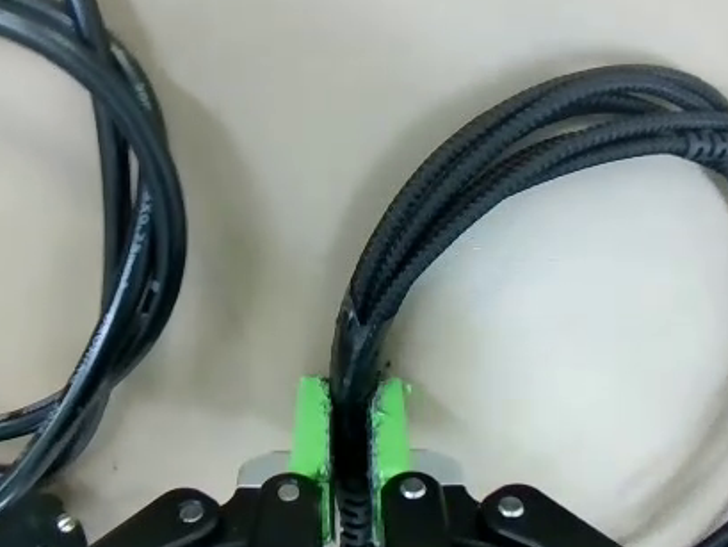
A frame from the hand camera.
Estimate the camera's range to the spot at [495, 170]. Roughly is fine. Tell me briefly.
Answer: It's about 0.13 meters away.
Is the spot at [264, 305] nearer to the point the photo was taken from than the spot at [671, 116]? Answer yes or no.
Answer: no
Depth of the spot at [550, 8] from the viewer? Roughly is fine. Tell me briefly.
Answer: Depth: 0.14 meters.
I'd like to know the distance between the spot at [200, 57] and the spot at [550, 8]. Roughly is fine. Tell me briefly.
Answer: roughly 0.08 meters
